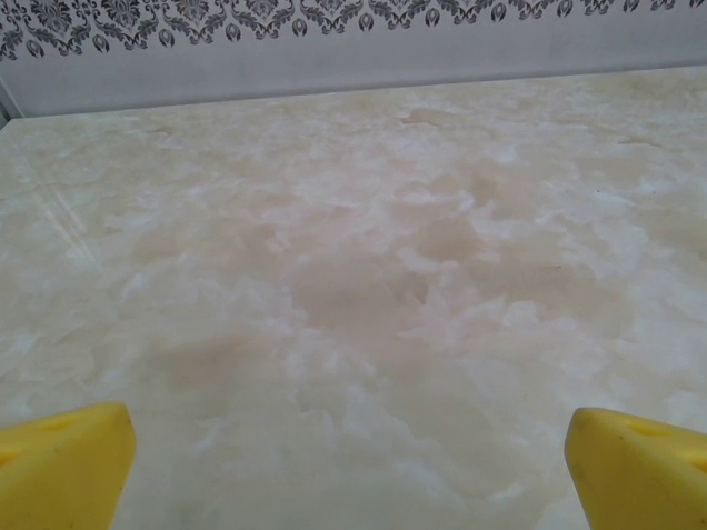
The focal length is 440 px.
Prompt: When you look at this photo, can you tell me which of the two, point (491,41) or point (464,215), is positioned farther away from the camera that took it?
Response: point (491,41)

Prompt: How far apart, point to point, are point (464,215) and point (233,40), in metres? Leave out the unit.
Response: 0.271

Prompt: Has point (175,266) got more than 0.12 metres of space between it and the camera? Return a boolean.
Response: True

